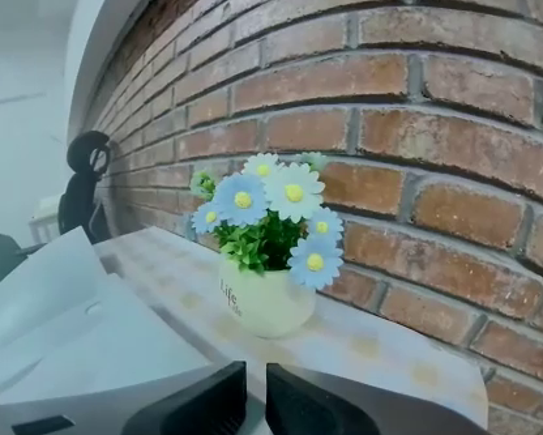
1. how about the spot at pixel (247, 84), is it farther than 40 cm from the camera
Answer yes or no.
No
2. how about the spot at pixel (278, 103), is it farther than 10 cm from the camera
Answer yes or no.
Yes
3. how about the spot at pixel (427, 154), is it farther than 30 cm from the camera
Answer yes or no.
No
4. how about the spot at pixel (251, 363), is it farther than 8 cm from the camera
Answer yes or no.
Yes
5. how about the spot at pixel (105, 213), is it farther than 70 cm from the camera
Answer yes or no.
Yes
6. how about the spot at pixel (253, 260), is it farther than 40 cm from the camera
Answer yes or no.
No
